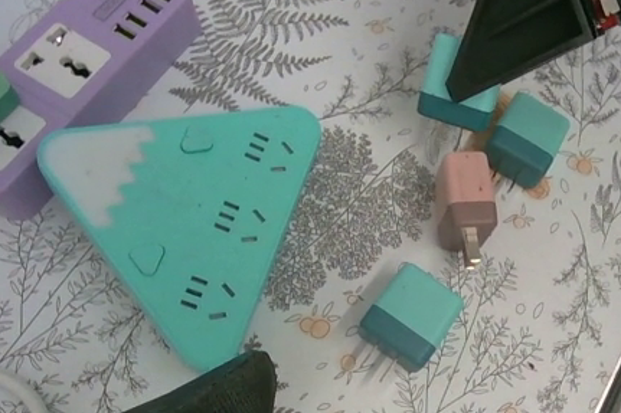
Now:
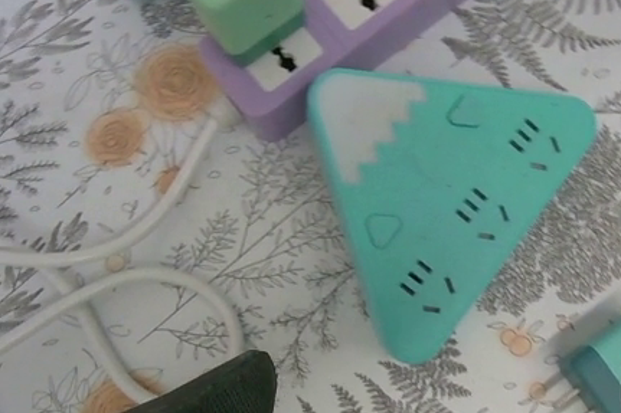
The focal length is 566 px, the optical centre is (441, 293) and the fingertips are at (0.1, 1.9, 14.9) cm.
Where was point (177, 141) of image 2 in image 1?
out of view
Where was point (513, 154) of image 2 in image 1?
[251, 164]
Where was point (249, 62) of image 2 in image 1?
out of view
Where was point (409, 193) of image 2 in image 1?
[164, 221]
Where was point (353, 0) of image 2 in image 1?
[65, 72]
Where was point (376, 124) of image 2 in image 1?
[113, 169]
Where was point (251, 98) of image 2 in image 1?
out of view
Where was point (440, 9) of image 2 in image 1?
[158, 65]
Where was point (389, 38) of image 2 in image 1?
[114, 99]
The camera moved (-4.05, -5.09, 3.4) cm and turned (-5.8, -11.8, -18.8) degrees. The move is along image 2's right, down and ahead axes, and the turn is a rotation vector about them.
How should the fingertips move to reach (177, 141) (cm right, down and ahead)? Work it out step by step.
Same point in image 1: out of view, so can't triangulate
Depth by eye ≈ 28.8 cm
Right of the camera = (x - centre x) * depth / focal length = (177 - 441) * 28.8 / 566 = -13.4 cm
Down from the camera = (y - centre y) * depth / focal length = (141 - 293) * 28.8 / 566 = -7.7 cm
From the fingertips = (right, down, depth) - fingertips = (-13.4, -7.7, 28.8) - (0.1, 1.9, 14.9) = (-13.5, -9.6, 13.9) cm
Is that point where the fingertips would close? no
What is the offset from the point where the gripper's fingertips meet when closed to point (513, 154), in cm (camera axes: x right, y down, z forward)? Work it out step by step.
Same point in image 1: (251, 164)
Lens distortion: small
Without the rotation = (251, 164) rotated by (5.8, 11.8, 18.8) degrees = (428, 73)
Parallax in x = 428 - 513 = -85 px
Pixels from centre = 428 - 441 = -13 px
Depth = (focal length * move right - pixels from centre * move ahead) / parallax = (566 * (-4.05) - (-13) * 3.4) / (-85) = (-2292.3 - (-44.2)) / (-85) = -2248.1 / (-85) = 26.4 cm
Right of the camera = (x - centre x) * depth / focal length = (513 - 441) * 26.4 / 566 = 3.4 cm
Down from the camera = (y - centre y) * depth / focal length = (154 - 293) * 26.4 / 566 = -6.5 cm
From the fingertips = (right, down, depth) - fingertips = (3.4, -6.5, 26.4) - (0.1, 1.9, 14.9) = (3.3, -8.4, 11.5) cm
Is that point where the fingertips would close? no
